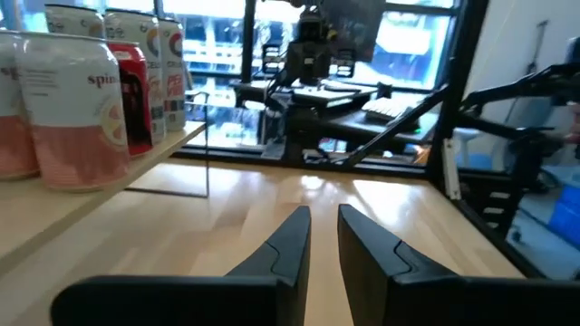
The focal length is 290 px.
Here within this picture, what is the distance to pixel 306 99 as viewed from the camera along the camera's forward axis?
0.762m

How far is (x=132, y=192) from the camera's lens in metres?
0.557

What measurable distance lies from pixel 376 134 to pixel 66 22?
0.800 metres

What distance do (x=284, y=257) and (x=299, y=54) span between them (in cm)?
52.0

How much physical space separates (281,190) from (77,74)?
444 millimetres

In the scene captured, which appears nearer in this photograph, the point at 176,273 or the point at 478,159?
the point at 176,273

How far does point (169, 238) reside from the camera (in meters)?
0.433

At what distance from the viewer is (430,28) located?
299.6cm

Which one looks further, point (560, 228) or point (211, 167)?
point (560, 228)

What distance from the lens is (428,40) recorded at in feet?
9.964

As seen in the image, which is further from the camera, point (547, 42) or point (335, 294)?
point (547, 42)

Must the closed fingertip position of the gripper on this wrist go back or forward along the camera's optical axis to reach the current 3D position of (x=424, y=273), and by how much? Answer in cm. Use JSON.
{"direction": "back", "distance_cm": 5.1}

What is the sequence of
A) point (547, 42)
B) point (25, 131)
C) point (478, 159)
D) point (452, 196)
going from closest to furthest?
point (25, 131), point (452, 196), point (478, 159), point (547, 42)

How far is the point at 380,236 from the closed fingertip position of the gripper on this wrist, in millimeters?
35

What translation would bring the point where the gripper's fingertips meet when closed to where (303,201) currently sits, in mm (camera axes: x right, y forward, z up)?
(11, 472, -51)

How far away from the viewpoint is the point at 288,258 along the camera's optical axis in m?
0.066

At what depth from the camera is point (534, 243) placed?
210.8cm

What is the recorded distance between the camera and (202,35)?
2.896 m

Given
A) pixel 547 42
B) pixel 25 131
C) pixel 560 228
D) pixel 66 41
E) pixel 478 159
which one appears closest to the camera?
pixel 66 41

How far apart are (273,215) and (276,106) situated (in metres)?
0.469

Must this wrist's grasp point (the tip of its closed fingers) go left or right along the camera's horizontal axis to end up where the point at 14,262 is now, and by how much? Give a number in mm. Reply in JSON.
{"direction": "left", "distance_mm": 177}

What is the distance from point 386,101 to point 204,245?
112.8cm

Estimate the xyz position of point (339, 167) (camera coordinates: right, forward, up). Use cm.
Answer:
(11.9, 74.7, -0.2)

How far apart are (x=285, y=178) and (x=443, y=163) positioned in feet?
1.254

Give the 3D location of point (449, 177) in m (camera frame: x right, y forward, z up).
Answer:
(0.365, 0.677, -0.027)

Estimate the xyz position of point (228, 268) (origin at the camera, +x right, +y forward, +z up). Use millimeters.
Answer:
(-84, 385, -135)

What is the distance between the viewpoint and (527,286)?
0.035 metres
